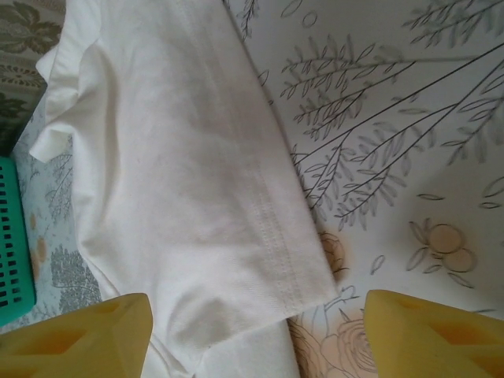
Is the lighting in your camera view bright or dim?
Dim
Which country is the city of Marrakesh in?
Marrakesh is in Morocco.
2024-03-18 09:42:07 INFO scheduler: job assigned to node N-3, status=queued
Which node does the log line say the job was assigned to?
Node N-3
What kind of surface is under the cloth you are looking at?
It is lying on a pale surface printed with leafy branches and flowers.
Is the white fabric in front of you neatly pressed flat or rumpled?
Rumpled in places
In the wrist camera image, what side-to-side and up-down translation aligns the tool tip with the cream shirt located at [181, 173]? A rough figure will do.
Left by 4 centimeters and up by 1 centimeter
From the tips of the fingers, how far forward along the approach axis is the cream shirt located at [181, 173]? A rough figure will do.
Around 7 centimeters
